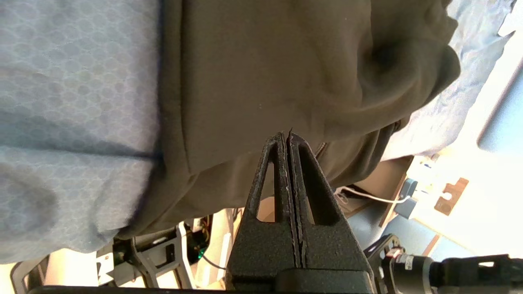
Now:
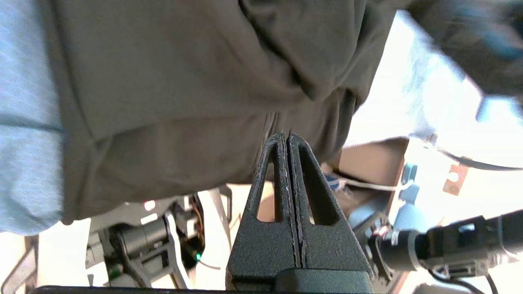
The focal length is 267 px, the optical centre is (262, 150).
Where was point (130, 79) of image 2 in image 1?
[233, 113]
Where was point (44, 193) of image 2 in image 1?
[118, 215]
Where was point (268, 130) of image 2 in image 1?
[318, 154]
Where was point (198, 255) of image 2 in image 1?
[202, 251]
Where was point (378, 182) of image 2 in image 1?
[376, 194]
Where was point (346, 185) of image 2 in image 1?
[343, 191]
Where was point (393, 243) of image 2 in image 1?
[407, 267]
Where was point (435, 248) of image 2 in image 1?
[450, 277]
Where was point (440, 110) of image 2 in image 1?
[449, 132]
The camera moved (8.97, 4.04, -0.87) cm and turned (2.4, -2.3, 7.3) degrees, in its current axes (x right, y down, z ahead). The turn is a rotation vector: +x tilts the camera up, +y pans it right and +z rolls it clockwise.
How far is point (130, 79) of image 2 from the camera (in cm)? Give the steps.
In image 1: (233, 113)
Lens distortion: small
With the camera's turn undone = (233, 113) rotated by (-2.4, 2.3, -7.3) degrees = (240, 128)
Shift in x = 240 - 130 = 110 px
Pixels from centre = 240 - 262 = -22 px
Depth = (focal length × move right - pixels from centre × move ahead) / shift = (267 × 8.97 - (-22) × (-0.87)) / 110 = (2394.99 - 19.14) / 110 = 2375.85 / 110 = 21.6 cm
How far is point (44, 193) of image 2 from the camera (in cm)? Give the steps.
In image 1: (118, 215)
Lens distortion: small
With the camera's turn undone = (118, 215) rotated by (-2.4, 2.3, -7.3) degrees = (140, 243)
Shift in x = 140 - 44 = 96 px
Pixels from centre = 140 - 262 = -122 px
Depth = (focal length × move right - pixels from centre × move ahead) / shift = (267 × 8.97 - (-122) × (-0.87)) / 96 = (2394.99 - 106.14) / 96 = 2288.85 / 96 = 23.8 cm
